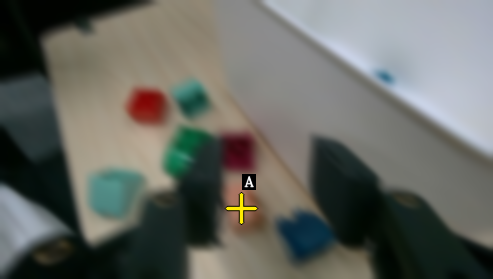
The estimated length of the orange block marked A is 3.9 cm.
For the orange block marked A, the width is 2.3 cm.
